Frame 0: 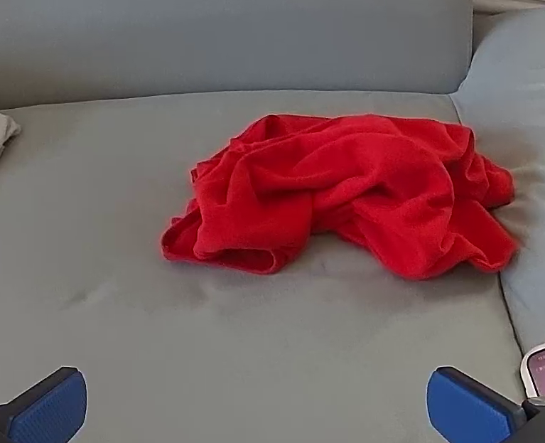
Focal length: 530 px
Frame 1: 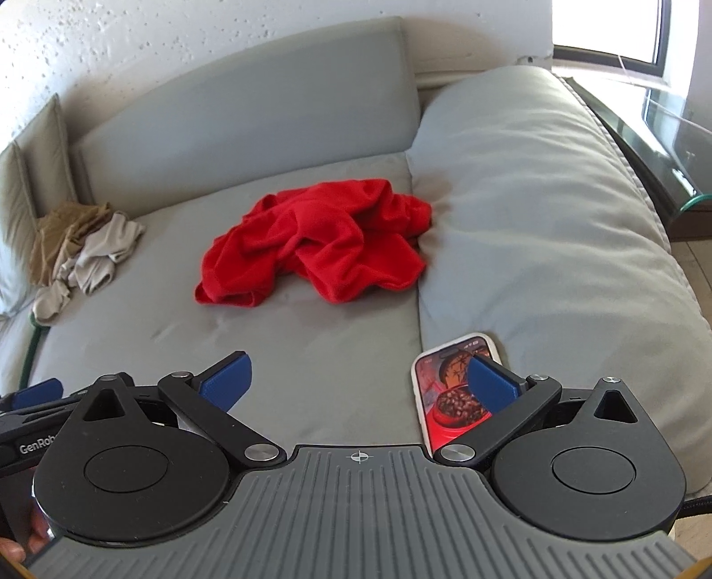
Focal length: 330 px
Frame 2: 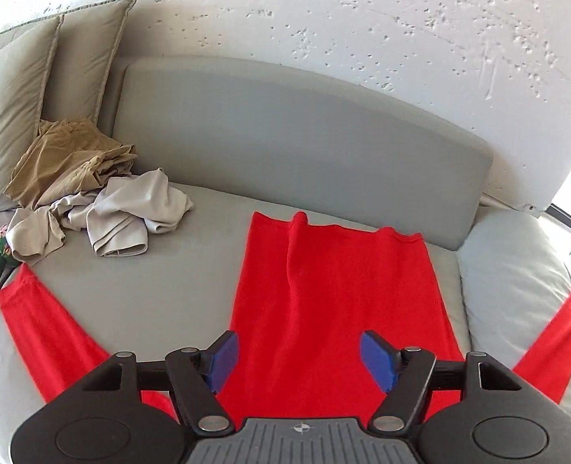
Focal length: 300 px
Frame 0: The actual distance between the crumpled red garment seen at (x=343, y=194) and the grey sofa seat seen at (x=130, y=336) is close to 8.1 inches.
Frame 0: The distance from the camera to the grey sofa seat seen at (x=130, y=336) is 15.6 inches.
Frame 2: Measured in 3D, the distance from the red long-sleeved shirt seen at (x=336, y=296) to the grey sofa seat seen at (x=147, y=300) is 10.9 inches.
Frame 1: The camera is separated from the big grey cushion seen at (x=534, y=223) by 12.8 inches.
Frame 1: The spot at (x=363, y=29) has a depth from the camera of 19.5 inches.
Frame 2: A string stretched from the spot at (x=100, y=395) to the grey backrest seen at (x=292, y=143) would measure 22.1 inches.
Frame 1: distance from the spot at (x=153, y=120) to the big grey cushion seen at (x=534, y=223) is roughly 30.4 inches
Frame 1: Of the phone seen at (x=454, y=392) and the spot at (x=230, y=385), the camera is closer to the spot at (x=230, y=385).
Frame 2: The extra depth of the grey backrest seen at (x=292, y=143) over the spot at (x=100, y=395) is 20.3 inches.
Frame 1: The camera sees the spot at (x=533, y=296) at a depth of 11.4 inches.
